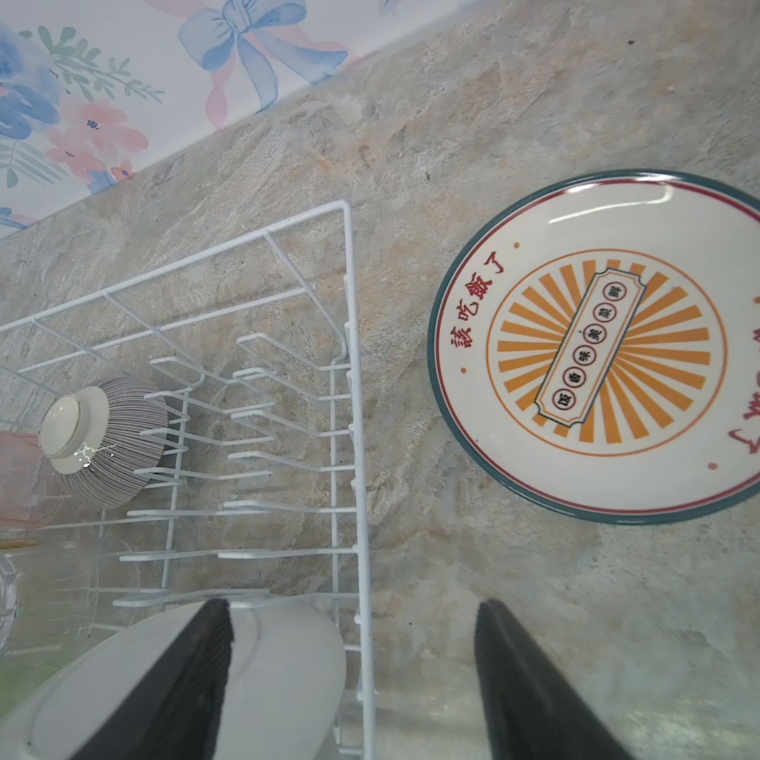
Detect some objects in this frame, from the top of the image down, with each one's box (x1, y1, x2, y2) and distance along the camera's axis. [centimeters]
- white bowl: [39, 377, 167, 509]; 33.9 cm
- striped bowl: [63, 377, 167, 509]; 34.4 cm

